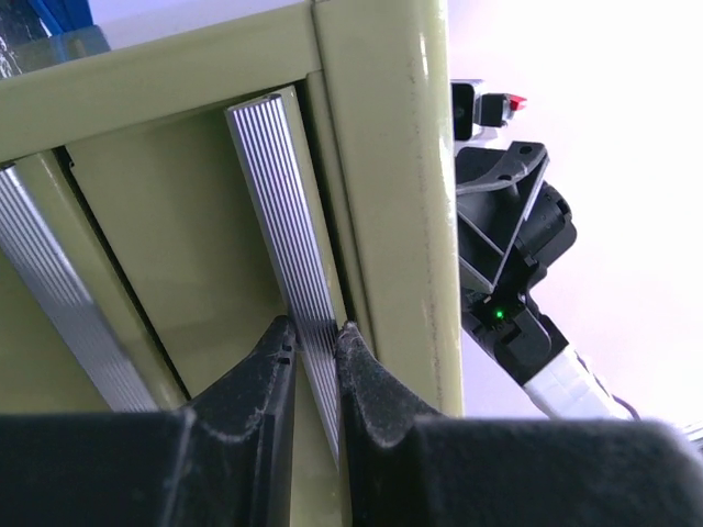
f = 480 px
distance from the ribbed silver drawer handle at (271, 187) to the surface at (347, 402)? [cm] around 5.9 cm
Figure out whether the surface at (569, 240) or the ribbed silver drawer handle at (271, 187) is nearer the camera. the ribbed silver drawer handle at (271, 187)
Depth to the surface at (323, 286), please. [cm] around 13.5 cm
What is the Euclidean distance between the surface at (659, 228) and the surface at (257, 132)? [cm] around 80.6 cm
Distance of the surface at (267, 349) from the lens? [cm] around 11.0 cm
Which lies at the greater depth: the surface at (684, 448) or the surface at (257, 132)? the surface at (257, 132)
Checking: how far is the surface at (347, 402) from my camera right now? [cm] around 8.6 cm
